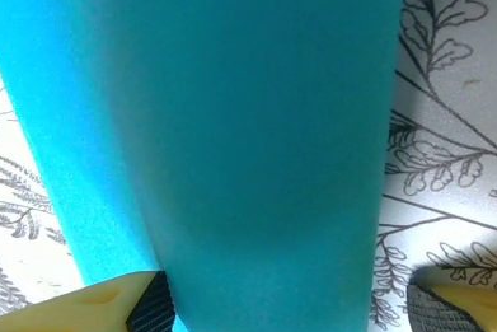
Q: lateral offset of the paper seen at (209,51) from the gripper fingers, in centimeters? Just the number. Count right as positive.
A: -1.4
